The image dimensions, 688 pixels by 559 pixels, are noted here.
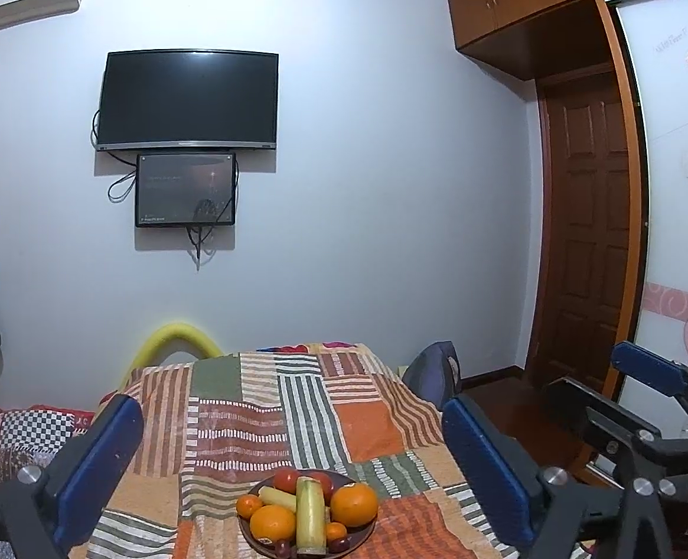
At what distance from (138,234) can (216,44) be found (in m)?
0.888

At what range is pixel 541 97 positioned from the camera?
1.927 metres

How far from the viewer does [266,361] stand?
0.834m

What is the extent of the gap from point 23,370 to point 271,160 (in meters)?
1.457

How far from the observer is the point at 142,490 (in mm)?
429

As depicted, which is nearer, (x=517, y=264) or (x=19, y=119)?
(x=19, y=119)

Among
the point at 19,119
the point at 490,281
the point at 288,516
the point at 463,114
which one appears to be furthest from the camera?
the point at 490,281

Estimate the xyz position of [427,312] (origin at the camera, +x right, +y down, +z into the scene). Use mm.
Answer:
(448, 173, 1895)

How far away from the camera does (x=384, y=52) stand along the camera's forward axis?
1.569 m

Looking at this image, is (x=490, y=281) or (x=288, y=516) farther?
(x=490, y=281)

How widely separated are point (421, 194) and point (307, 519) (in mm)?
1621

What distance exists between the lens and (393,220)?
5.638 feet

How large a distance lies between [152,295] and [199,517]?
1119 millimetres

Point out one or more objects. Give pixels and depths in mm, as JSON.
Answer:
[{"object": "smaller dark screen", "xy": [185, 188], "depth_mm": 1244}]

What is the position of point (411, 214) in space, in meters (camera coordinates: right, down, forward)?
(0.335, -0.320, 1.756)

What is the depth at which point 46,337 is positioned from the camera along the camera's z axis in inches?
44.68

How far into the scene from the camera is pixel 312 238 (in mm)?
1567

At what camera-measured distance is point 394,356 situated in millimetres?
1851
